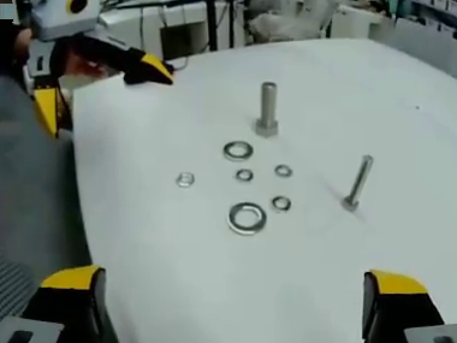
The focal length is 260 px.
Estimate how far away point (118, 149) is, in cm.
31.5
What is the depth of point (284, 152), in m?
0.30
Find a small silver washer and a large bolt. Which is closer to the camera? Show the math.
Small silver washer: pixel (247, 206), depth ≈ 23.8 cm
Large bolt: pixel (266, 126), depth ≈ 31.9 cm
Comparison: 23.8 < 31.9
Answer: small silver washer
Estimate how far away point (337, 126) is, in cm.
34.2
